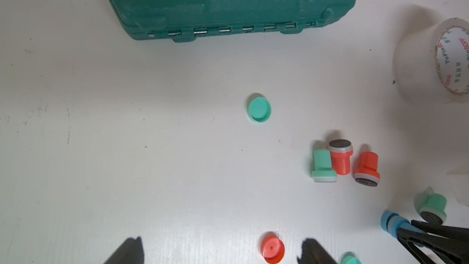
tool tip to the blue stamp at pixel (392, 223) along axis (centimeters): 13.8
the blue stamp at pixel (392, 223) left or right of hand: right
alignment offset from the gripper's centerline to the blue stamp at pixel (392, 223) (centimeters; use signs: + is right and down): 21.3, 14.8
